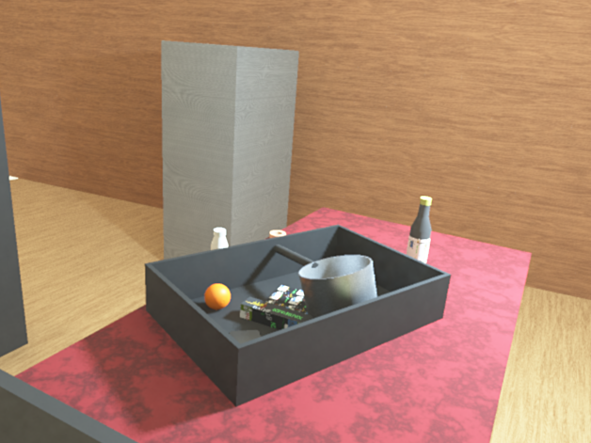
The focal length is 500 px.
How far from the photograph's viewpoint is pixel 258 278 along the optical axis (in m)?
1.352

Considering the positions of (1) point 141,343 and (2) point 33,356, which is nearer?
(1) point 141,343

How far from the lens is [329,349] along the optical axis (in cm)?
100.2

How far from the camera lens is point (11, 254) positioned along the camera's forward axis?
2.361 meters

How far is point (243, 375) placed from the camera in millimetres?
872

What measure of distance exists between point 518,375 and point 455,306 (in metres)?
1.596

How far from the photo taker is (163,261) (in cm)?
115.5

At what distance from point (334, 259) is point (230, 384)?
447 millimetres

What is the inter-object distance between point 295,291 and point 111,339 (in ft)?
1.511

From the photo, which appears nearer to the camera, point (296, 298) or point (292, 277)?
point (296, 298)

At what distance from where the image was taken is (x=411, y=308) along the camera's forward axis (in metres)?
1.144

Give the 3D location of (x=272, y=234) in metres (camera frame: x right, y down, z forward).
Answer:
(-0.076, 0.044, 1.662)

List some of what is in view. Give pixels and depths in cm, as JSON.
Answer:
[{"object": "bottle", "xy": [420, 232], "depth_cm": 143.3}, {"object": "pot", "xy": [333, 289], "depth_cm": 107.4}, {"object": "box", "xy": [271, 314], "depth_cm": 113.0}]

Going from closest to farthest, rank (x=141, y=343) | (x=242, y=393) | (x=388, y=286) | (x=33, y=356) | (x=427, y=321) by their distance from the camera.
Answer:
(x=242, y=393) → (x=141, y=343) → (x=427, y=321) → (x=388, y=286) → (x=33, y=356)

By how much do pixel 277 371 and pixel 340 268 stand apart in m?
0.377

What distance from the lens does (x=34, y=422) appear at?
1.871ft

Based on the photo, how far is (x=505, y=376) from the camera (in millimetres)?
2591

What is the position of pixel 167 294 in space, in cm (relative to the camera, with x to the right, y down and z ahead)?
(-26.9, 15.5, 105.6)
